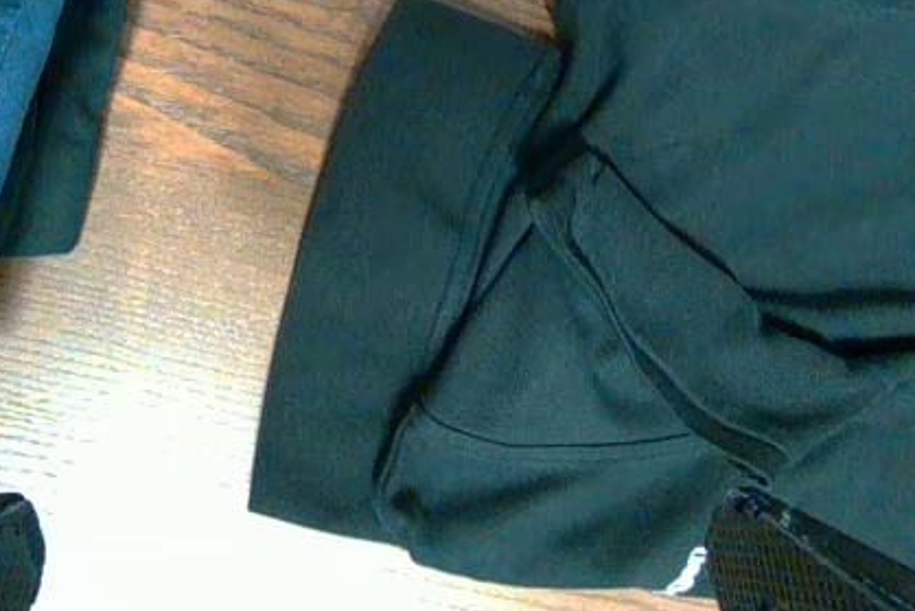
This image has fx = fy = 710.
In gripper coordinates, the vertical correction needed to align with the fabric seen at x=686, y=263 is 5.5 cm down.
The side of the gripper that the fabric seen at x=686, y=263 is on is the right.
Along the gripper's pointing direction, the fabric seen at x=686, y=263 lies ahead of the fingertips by 20.2 cm.
